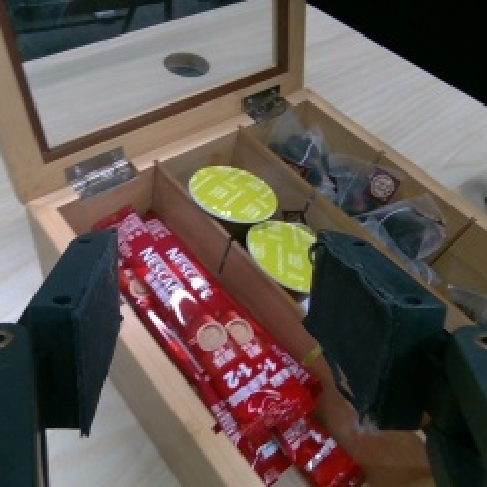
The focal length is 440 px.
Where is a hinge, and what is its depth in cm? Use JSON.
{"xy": [104, 171], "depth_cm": 25.7}
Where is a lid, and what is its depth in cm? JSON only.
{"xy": [96, 98], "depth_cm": 25.1}
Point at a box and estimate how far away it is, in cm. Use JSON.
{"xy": [72, 124], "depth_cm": 24.5}
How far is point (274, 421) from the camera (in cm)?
20.2
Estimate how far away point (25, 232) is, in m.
0.32
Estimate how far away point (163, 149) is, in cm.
27.5
